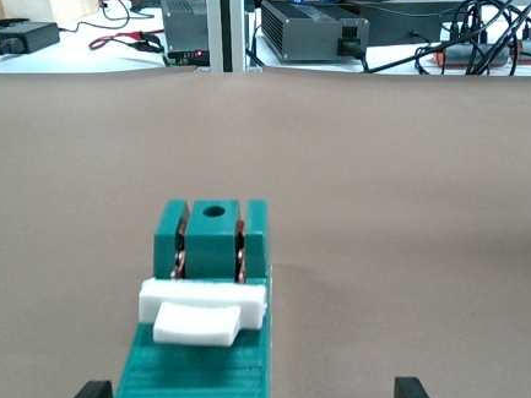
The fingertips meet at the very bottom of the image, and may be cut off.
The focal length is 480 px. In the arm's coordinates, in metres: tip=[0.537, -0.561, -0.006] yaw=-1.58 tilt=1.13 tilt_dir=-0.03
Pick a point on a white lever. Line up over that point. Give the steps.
White lever: pixel (202, 314)
Spot straight below the gripper: (256, 389)
Error right in the image ~ -0.015 m
Error up in the image ~ -0.007 m, after correcting for the viewing angle (in raw pixels, the point is above the landing spot)
Image right, in the arm's axes = (cos(yaw), sin(yaw)) = (cos(-1.58), sin(-1.58)) = (-0.009, -1.000)
Image up, in the arm's axes = (-sin(yaw), cos(yaw)) = (1.000, -0.009)
Move = error right * image right + error up * image up = -0.015 * (-0.009, -1.000) + (-0.007) * (1.000, -0.009) = (-0.007, 0.015) m
Goal = tip + move = (0.537, -0.561) + (-0.007, 0.015) = (0.530, -0.546) m
Distance to move = sqrt((-0.007)**2 + 0.015**2) = 0.017 m
Lined up to begin with (within 0.02 m)? 0.017 < 0.02, so yes
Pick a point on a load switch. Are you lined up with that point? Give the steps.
Load switch: pixel (198, 388)
Spot straight below the gripper: (256, 389)
Error right in the image ~ -0.015 m
Error up in the image ~ -0.023 m
Image right, in the arm's axes = (cos(yaw), sin(yaw)) = (cos(-1.58), sin(-1.58)) = (-0.009, -1.000)
Image up, in the arm's axes = (-sin(yaw), cos(yaw)) = (1.000, -0.009)
Move = error right * image right + error up * image up = -0.015 * (-0.009, -1.000) + (-0.023) * (1.000, -0.009) = (-0.023, 0.015) m
Goal = tip + move = (0.537, -0.561) + (-0.023, 0.015) = (0.514, -0.546) m
Distance to move = sqrt((-0.023)**2 + 0.015**2) = 0.027 m
Lined up (within 0.02 m)? 0.027 >= 0.02, so no
